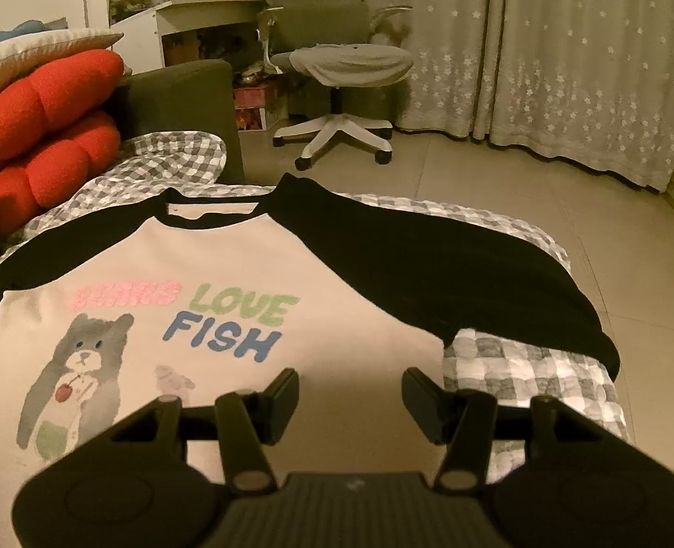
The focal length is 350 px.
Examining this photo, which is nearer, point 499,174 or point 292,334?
point 292,334

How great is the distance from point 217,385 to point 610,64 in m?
1.979

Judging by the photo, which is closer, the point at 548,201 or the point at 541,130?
the point at 548,201

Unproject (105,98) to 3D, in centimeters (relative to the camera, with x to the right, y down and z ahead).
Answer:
(-43.5, -33.5, 49.2)

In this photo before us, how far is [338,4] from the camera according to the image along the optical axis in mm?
1244

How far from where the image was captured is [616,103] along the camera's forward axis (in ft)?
3.882

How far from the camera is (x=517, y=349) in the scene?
0.209 meters

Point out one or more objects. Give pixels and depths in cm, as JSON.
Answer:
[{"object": "office chair", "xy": [343, 66], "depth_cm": 109.0}, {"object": "shirt", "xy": [216, 319], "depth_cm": 23.2}, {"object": "checked bedcover", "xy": [526, 366], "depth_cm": 19.8}, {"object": "tiled floor", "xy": [535, 178], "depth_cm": 138.5}]

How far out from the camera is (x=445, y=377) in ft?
0.643

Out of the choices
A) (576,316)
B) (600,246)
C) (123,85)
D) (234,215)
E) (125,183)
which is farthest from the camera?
(600,246)

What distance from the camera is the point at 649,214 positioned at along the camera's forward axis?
1236 millimetres

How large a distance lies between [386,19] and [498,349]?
175.8 cm

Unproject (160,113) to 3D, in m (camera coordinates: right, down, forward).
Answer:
(-0.340, -0.310, 0.564)

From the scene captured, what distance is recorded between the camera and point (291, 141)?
5.300ft

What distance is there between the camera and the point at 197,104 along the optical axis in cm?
58.7

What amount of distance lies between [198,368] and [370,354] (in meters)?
0.107

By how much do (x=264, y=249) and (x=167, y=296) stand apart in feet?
0.288

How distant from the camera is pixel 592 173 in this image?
1508 mm
